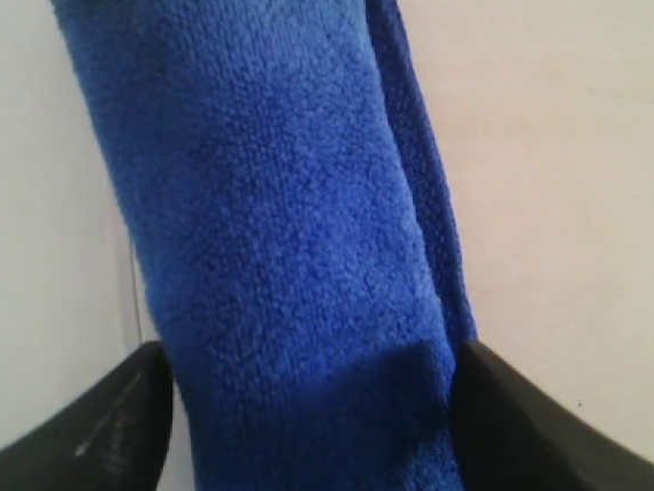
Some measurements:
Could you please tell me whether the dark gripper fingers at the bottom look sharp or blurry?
Blurry and out of focus
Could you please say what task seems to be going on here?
The gripper seems to be handling a blue cloth.
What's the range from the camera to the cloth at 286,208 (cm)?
10.6 centimeters
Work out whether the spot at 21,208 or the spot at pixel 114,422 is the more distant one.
the spot at 21,208
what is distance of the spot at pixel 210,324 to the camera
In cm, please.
10.1 centimeters
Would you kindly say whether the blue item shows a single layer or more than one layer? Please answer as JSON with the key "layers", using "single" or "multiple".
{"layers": "multiple"}
